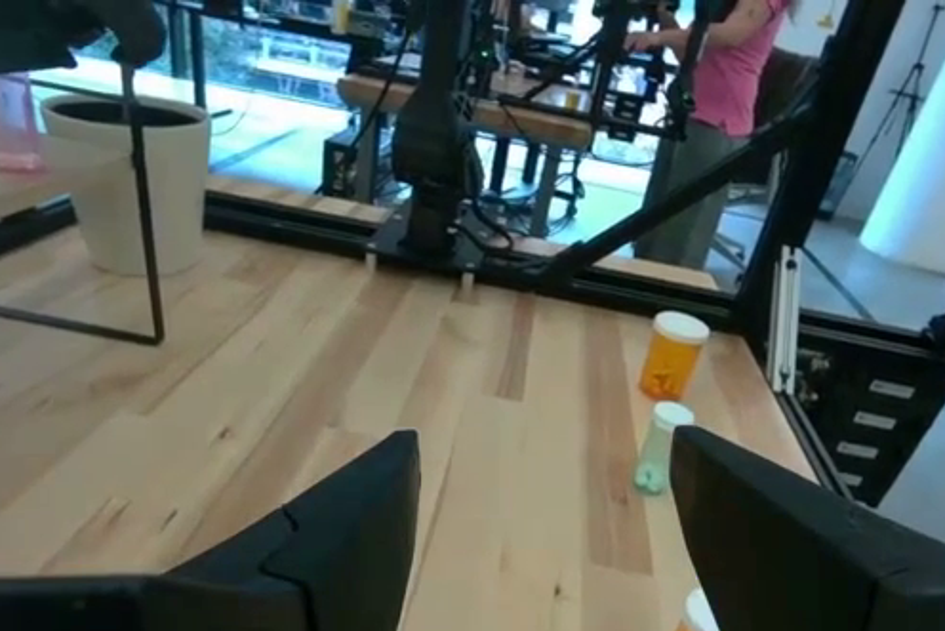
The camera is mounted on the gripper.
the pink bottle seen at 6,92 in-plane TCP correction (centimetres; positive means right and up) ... [-27, 7]
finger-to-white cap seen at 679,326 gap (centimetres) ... 43
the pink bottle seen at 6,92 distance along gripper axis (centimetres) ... 25
